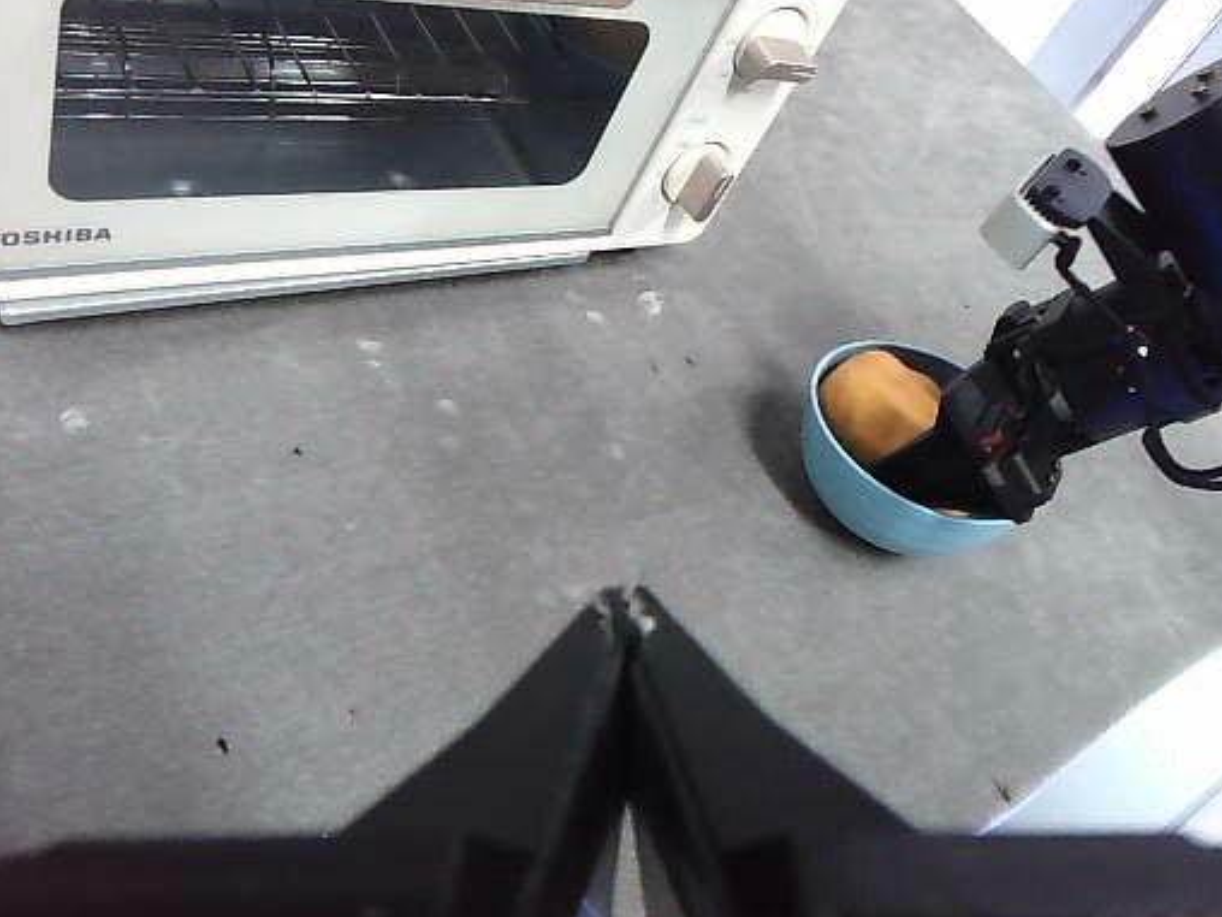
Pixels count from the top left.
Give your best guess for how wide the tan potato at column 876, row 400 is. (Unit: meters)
0.050 m.

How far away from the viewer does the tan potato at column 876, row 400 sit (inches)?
20.2 in.

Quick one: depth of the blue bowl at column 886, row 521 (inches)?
19.3 in.

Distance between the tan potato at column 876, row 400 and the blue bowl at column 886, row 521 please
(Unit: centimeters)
5.9 cm.

